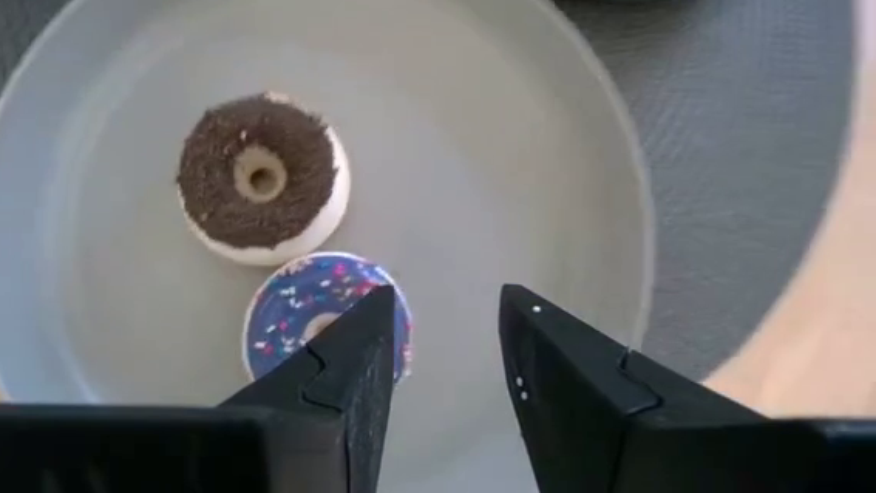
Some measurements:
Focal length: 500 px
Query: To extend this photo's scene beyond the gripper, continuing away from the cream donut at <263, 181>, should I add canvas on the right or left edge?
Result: right
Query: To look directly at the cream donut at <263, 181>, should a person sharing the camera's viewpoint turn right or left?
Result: left
